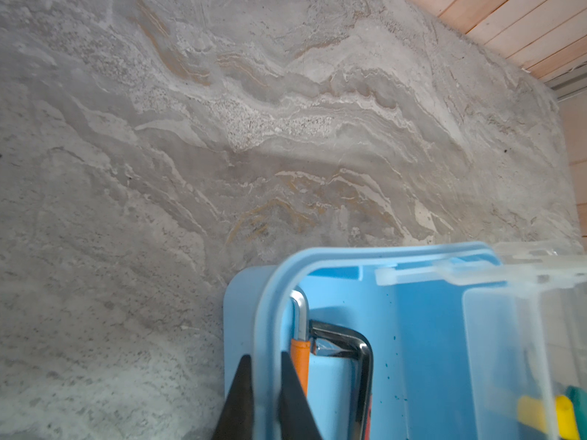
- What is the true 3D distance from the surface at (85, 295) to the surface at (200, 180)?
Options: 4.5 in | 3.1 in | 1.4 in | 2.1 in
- 3.1 in
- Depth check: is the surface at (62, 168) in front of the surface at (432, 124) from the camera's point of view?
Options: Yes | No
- Yes
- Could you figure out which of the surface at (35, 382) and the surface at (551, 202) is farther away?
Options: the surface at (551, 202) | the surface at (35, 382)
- the surface at (551, 202)
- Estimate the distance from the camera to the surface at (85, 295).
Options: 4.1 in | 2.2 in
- 4.1 in
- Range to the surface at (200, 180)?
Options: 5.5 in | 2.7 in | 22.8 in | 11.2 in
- 5.5 in
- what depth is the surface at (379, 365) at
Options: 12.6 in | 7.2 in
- 7.2 in
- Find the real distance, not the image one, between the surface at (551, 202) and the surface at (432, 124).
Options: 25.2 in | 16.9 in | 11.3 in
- 11.3 in
